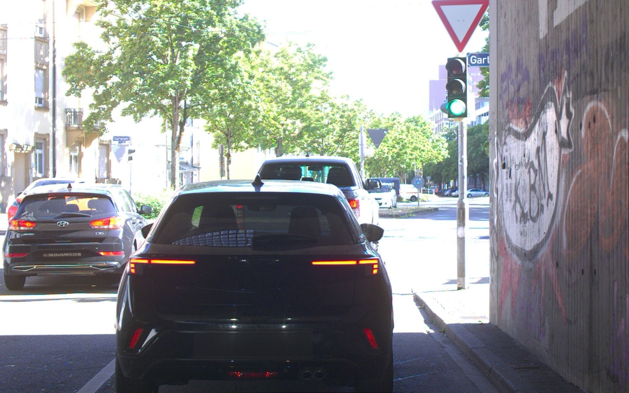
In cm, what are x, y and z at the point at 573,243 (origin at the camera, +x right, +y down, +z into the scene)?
(191, 37, 823)

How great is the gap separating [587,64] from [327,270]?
257cm

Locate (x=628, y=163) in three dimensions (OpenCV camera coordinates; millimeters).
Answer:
(1912, -174, 6794)

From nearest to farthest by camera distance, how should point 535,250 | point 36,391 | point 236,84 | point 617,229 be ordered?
point 617,229 → point 36,391 → point 535,250 → point 236,84

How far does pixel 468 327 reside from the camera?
37.7 ft

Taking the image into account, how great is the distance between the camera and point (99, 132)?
53.4 meters

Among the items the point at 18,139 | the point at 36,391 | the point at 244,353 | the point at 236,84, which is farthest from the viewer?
the point at 236,84

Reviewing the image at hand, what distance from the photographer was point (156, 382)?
6.60 meters

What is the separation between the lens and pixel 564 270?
855cm

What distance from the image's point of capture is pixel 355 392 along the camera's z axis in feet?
22.9

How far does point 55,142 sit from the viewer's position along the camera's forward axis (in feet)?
184

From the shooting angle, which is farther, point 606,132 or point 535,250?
point 535,250

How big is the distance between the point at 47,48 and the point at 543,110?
48.1 metres

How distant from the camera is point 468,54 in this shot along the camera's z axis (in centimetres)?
1513

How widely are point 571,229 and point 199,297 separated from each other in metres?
3.10

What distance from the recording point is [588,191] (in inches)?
305

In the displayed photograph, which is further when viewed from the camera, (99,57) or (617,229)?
(99,57)

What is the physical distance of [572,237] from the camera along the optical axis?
26.8 feet

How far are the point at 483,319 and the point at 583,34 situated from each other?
4930 mm

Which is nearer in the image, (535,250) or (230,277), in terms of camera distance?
(230,277)

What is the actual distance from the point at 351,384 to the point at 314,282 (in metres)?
0.64

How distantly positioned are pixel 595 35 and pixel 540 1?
196 cm

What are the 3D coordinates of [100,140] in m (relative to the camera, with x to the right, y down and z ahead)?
(-11.33, -2.77, 59.95)
